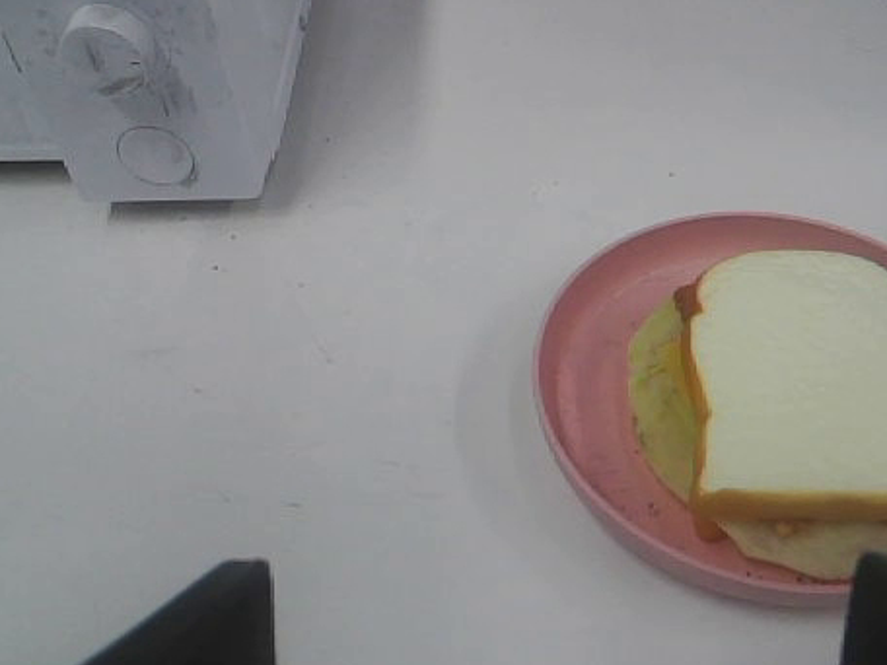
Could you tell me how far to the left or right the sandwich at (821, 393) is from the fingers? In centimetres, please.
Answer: right by 10.8
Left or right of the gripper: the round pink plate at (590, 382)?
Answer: right
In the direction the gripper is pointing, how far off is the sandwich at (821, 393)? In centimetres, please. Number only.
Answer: 24.9
